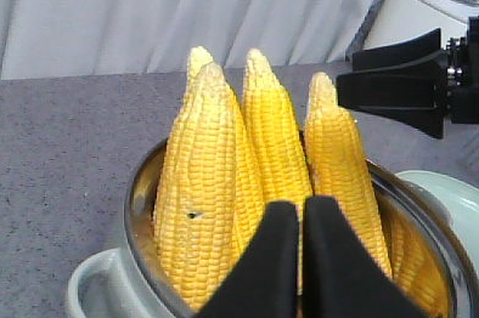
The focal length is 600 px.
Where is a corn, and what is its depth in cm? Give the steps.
Location: (332, 138)
Opposite edges: (314, 184), (367, 171)
Apparent size = √((367 - 314)² + (184 - 171)²) = 55 px
Real size ≈ 4.0 cm
Depth = focal length · real size / apparent size = 600 · 4.0 / 55 = 43.6 cm
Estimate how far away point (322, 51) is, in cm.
102.2
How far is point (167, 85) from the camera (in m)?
0.79
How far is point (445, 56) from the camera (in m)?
0.38
